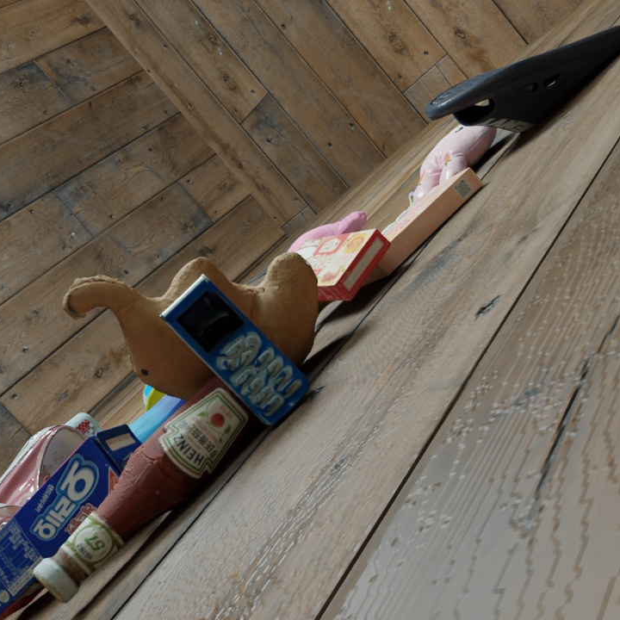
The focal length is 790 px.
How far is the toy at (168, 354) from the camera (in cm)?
67.8
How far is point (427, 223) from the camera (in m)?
0.85
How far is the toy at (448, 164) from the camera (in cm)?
103.0
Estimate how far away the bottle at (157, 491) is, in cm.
60.7
